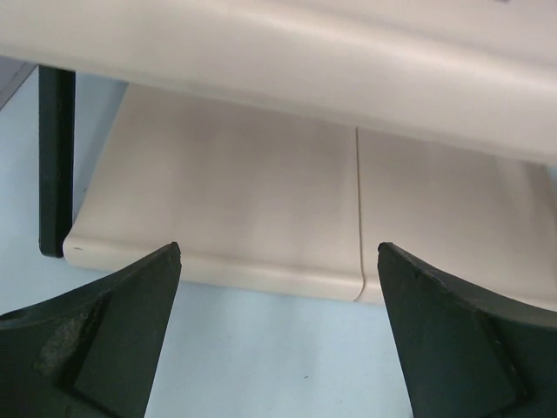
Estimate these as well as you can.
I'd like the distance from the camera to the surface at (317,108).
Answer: 10.7 cm
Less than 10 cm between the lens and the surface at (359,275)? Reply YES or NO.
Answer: NO
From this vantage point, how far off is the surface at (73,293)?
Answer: 9.1 cm
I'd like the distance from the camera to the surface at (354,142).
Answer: 33.6 cm
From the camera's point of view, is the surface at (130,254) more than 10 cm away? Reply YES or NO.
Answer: YES
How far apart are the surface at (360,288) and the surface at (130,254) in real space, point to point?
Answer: 18.1 cm
